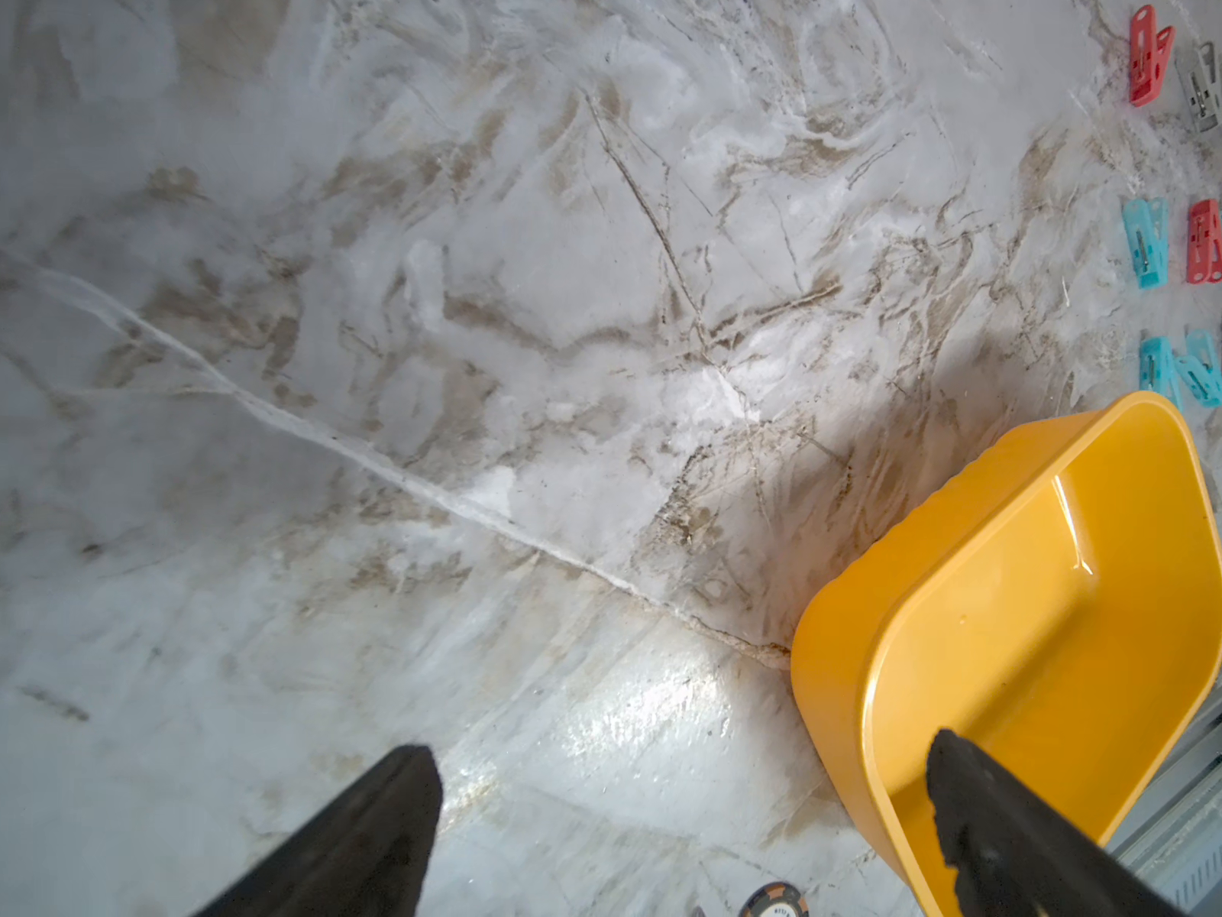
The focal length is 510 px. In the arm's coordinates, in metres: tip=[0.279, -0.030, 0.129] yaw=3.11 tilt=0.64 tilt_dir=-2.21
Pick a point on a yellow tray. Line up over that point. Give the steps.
Yellow tray: at (1026, 622)
Spot straight below the gripper: (569, 625)
Error right in the picture ≈ 0.274 m
Error up in the picture ≈ -0.023 m
Picture right, in the arm's axes = (cos(yaw), sin(yaw)) = (cos(3.11), sin(3.11)) = (-1.000, 0.032)
Picture up, in the arm's axes = (-sin(yaw), cos(yaw)) = (-0.032, -1.000)
Move = error right × picture right + error up × picture up = 0.274 × (-1.000, 0.032) + (-0.023) × (-0.032, -1.000) = (-0.273, 0.032) m
Target = tip + move = (0.279, -0.030) + (-0.273, 0.032) = (0.006, 0.002) m
Distance to move = √((-0.273)² + 0.032²) = 0.275 m
Lined up before the move (within 0.02 m)? 0.275 ≥ 0.02, so no
